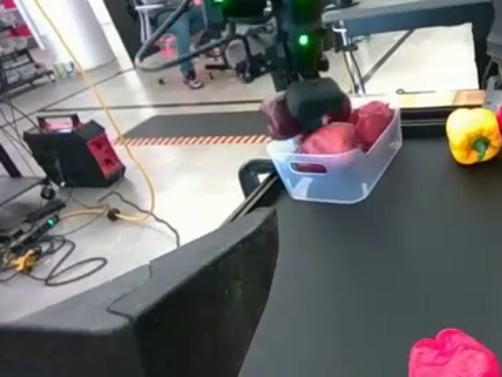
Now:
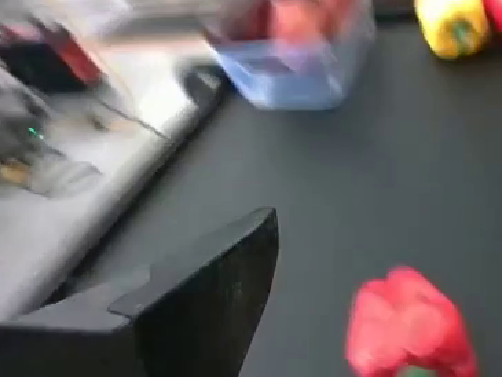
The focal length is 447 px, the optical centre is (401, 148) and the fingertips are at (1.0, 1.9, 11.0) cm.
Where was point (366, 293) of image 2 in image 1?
[420, 347]
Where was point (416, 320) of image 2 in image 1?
[463, 362]
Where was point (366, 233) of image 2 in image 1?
[407, 305]
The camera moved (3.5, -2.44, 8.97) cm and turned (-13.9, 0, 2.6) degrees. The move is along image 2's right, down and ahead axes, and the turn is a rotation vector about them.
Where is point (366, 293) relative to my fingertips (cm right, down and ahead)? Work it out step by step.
In image 1: (420, 347)
Lens distortion: small
With the camera's turn undone = (420, 347) rotated by (13.9, 0, -2.6) degrees = (425, 227)
Disparity in y = 227 - 293 = -66 px
Pixels from centre = 227 - 148 = 79 px
Depth = (focal length * move down - pixels from centre * move ahead) / disparity = (447 * (-2.44) - 79 * 8.97) / (-66) = (-1090.68 - 708.63) / (-66) = -1799.31 / (-66) = 27.3 cm
Right of the camera = (x - centre x) * depth / focal length = (366 - 401) * 27.3 / 447 = -2.1 cm
Down from the camera = (y - centre y) * depth / focal length = (293 - 148) * 27.3 / 447 = 8.9 cm
Offset = (right, down, depth) - fingertips = (-2.1, 8.9, 27.3) - (1.0, 1.9, 11.0) = (-3.1, 7.0, 16.3) cm
Between the fingers? no
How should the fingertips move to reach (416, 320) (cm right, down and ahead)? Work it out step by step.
In image 1: (463, 362)
Lens distortion: small
With the camera's turn undone = (463, 362) rotated by (13.9, 0, -2.6) degrees = (465, 238)
Disparity in y = 238 - 320 = -82 px
Pixels from centre = 238 - 148 = 90 px
Depth = (focal length * move down - pixels from centre * move ahead) / disparity = (447 * (-2.44) - 90 * 8.97) / (-82) = (-1090.68 - 807.3) / (-82) = -1897.98 / (-82) = 23.1 cm
Right of the camera = (x - centre x) * depth / focal length = (416 - 401) * 23.1 / 447 = 0.8 cm
Down from the camera = (y - centre y) * depth / focal length = (320 - 148) * 23.1 / 447 = 8.9 cm
Offset = (right, down, depth) - fingertips = (0.8, 8.9, 23.1) - (1.0, 1.9, 11.0) = (-0.2, 7.0, 12.1) cm
Between the fingers? no
